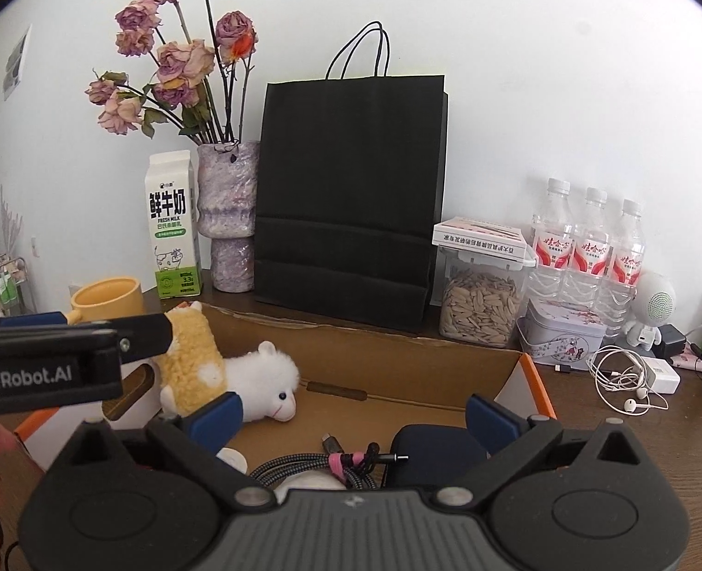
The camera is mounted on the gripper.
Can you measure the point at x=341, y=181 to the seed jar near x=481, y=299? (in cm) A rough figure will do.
23cm.
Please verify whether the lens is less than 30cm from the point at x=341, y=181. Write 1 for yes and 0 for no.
0
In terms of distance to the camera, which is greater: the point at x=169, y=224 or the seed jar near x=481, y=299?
The point at x=169, y=224.
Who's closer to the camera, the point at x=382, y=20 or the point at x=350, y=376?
The point at x=350, y=376.
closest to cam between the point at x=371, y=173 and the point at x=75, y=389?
The point at x=75, y=389.
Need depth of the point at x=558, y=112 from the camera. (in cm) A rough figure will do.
39cm.
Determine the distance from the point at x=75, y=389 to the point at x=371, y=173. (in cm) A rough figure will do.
39cm.
